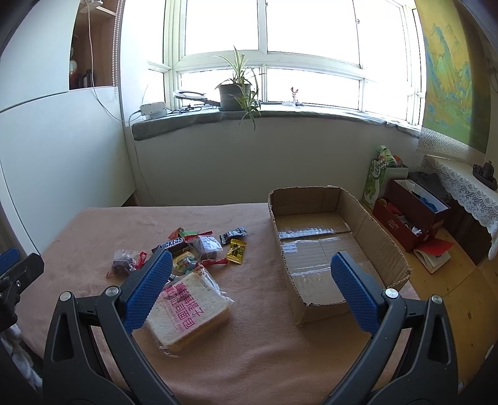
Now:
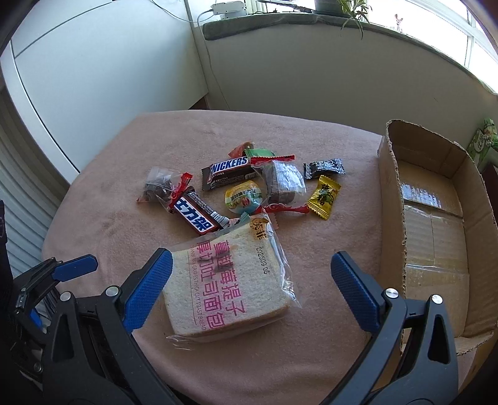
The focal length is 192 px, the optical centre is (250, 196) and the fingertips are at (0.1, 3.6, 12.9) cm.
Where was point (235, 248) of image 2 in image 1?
[188, 286]
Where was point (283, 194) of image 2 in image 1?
[209, 253]
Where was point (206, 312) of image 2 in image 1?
[181, 320]
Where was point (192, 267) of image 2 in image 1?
[164, 302]
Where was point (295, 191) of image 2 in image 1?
[216, 251]
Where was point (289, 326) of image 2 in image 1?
[237, 326]
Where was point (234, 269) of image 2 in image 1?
[191, 295]
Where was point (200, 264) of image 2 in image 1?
[169, 299]
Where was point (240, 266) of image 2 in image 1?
[193, 294]
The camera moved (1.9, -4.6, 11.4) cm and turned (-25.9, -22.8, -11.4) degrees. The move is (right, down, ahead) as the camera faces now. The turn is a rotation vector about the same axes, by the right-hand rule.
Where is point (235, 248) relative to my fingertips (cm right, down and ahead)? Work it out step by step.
In image 1: (188, 286)
Lens distortion: too large to triangulate
Depth ≈ 14.4 cm
Right of the camera = (x - centre x) · depth / focal length = (235 - 250) · 14.4 / 192 = -1.1 cm
Down from the camera = (y - centre y) · depth / focal length = (248 - 196) · 14.4 / 192 = 3.9 cm
Offset = (right, down, depth) - fingertips = (-1.1, 3.9, 14.4) - (0.1, 3.6, 12.9) = (-1.2, 0.3, 1.5) cm
Would closing now pinch that exact spot? maybe
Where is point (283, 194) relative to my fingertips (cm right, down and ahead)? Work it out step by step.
In image 1: (209, 253)
Lens distortion: too large to triangulate
Depth ≈ 18.3 cm
Right of the camera = (x - centre x) · depth / focal length = (283 - 250) · 18.3 / 192 = 3.1 cm
Down from the camera = (y - centre y) · depth / focal length = (194 - 196) · 18.3 / 192 = -0.2 cm
Offset = (right, down, depth) - fingertips = (3.1, -0.2, 18.3) - (0.1, 3.6, 12.9) = (3.0, -3.8, 5.4) cm
Would closing now pinch that exact spot? no
